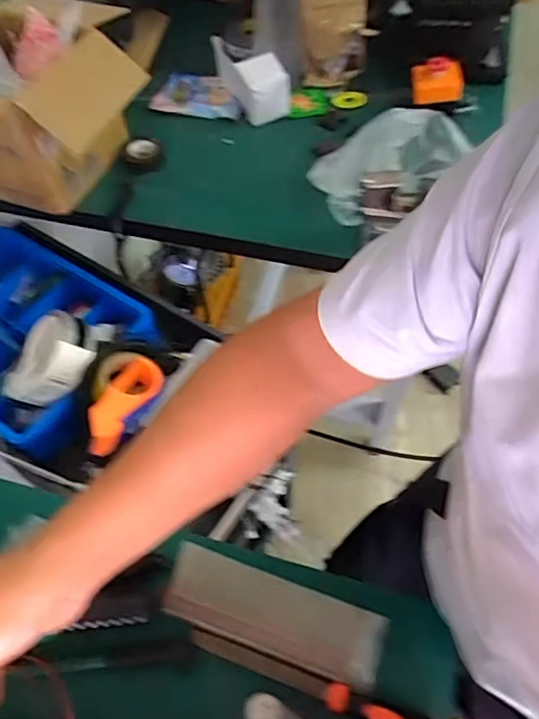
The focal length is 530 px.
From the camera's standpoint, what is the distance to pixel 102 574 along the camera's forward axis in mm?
351

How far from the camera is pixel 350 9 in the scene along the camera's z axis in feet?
3.221

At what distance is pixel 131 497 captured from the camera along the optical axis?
342 millimetres

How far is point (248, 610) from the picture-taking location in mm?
567

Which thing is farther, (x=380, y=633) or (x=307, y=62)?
(x=307, y=62)

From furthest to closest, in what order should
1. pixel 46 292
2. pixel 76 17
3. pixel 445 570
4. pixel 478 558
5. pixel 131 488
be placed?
pixel 46 292 → pixel 76 17 → pixel 445 570 → pixel 478 558 → pixel 131 488

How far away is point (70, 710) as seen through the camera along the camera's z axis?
0.520m

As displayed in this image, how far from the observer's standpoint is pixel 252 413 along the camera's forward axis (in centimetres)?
36.5

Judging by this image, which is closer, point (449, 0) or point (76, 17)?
point (76, 17)

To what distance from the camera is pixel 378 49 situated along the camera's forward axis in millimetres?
1044

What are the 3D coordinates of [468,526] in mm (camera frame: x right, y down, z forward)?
(147, 124, 394)

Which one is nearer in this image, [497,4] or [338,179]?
[338,179]

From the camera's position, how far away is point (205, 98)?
107.6 centimetres

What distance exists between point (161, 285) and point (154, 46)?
2.102 ft

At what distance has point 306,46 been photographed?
40.46 inches

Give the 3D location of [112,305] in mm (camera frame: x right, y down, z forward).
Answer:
(-273, -94, 931)

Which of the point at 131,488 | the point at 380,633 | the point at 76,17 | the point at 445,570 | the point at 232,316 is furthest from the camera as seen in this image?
the point at 232,316

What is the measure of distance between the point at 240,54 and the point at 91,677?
4.030ft

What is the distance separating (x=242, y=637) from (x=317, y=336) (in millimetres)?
365

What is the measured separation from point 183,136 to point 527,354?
3.002 feet

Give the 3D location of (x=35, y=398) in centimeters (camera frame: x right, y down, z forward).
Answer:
(-35.8, 5.9, 81.7)

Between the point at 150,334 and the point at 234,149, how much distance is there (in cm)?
39.0

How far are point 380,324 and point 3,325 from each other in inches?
30.50
